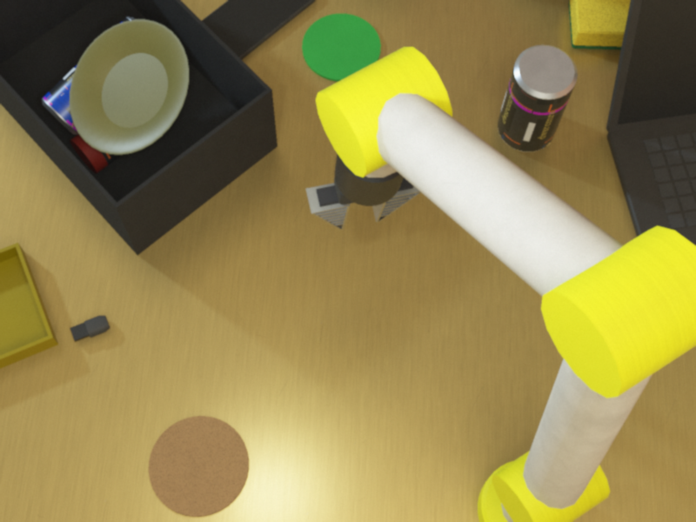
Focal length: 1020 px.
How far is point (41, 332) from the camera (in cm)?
106.7
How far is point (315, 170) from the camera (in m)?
1.15
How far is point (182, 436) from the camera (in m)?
1.03
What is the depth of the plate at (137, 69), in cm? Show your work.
Real size: about 14.3 cm
Edge pixels: (97, 149), (160, 25)
Size in pixels = sqrt((160 - 97)^2 + (149 - 25)^2) = 139 px
Distance = focal length * real size / size in pixels = 1020 * 14.3 / 139 = 104.9 cm
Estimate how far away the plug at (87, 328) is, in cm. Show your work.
Real size: about 3.7 cm
Edge pixels: (72, 335), (107, 321)
Size in pixels = sqrt((107 - 72)^2 + (335 - 321)^2) = 38 px
Distance = focal length * real size / size in pixels = 1020 * 3.7 / 38 = 99.3 cm
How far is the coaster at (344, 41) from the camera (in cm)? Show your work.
Real size: about 9.3 cm
Edge pixels: (305, 62), (372, 27)
Size in pixels = sqrt((372 - 305)^2 + (62 - 27)^2) = 76 px
Distance = focal length * real size / size in pixels = 1020 * 9.3 / 76 = 124.8 cm
